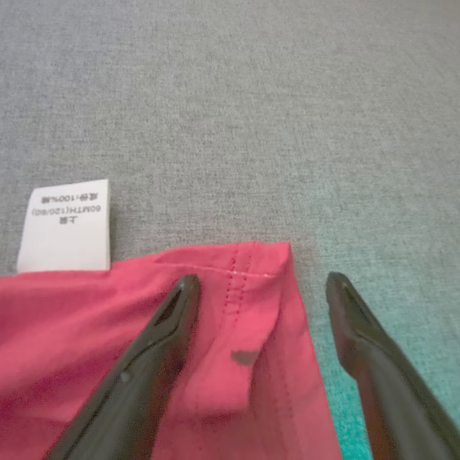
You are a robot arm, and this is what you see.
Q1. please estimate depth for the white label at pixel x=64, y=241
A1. It's 102 millimetres away.

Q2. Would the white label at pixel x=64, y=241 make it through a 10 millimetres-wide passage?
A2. no

